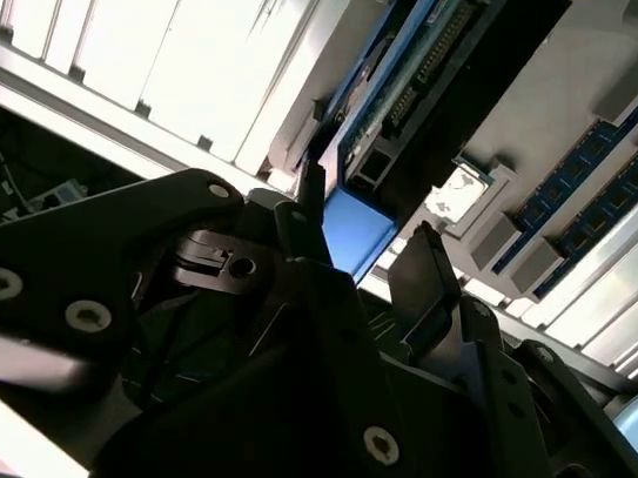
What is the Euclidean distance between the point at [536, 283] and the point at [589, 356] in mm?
The distance is about 121 millimeters.
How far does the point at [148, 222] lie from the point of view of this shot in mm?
88 millimeters.
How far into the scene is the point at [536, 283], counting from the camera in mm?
294 millimeters from the camera.
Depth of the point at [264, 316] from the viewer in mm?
That's 100 millimeters.
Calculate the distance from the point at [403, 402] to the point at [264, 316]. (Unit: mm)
Looks like 34 millimeters.
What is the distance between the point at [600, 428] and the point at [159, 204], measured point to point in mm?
104 millimeters
